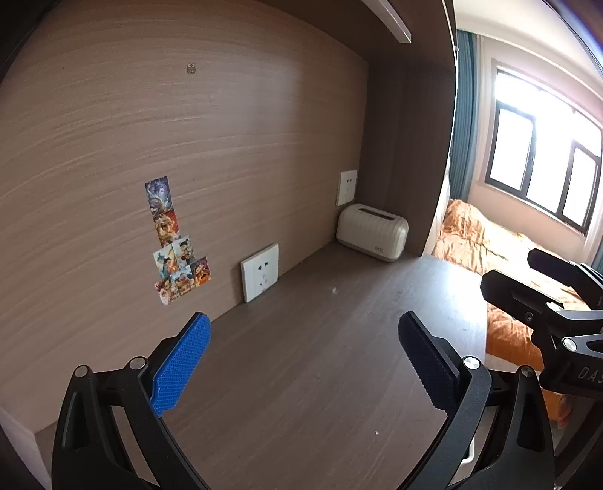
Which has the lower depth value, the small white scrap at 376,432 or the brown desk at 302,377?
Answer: The small white scrap is closest.
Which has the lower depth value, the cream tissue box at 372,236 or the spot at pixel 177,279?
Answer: The spot at pixel 177,279 is closest.
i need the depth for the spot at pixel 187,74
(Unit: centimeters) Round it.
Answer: About 17 centimeters from the camera.
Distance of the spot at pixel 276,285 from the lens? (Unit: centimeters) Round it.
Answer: It's roughly 45 centimeters from the lens.
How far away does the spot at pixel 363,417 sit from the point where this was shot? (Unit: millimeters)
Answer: 233 millimeters from the camera.
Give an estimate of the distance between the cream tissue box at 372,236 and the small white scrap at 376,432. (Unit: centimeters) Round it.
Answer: 42 centimeters or so.
